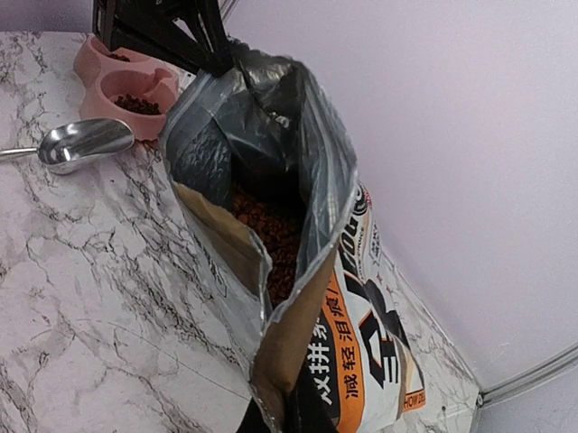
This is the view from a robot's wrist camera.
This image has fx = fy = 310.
From the viewpoint of this shot, is point (478, 143) under 30 cm away? no
From the viewpoint of this shot, is point (284, 39) under 100 cm away? yes
From the viewpoint of this shot, is point (147, 350) under 10 cm away? no
From the viewpoint of this shot, is point (423, 13) under 80 cm away? yes
